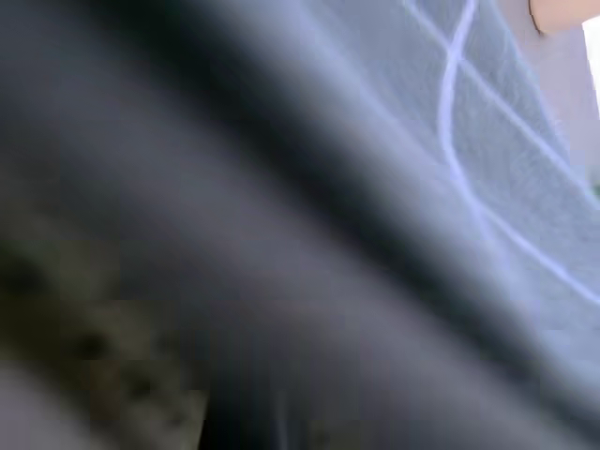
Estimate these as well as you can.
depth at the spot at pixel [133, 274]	6.9 cm
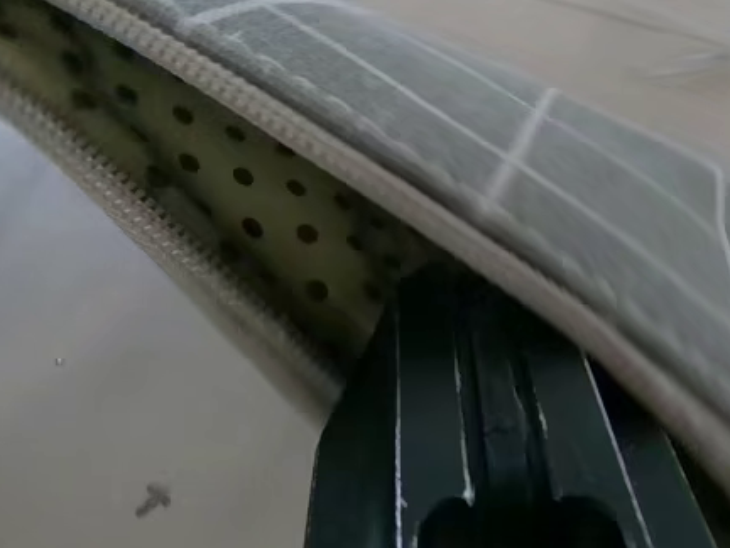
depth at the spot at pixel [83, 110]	8.8 cm
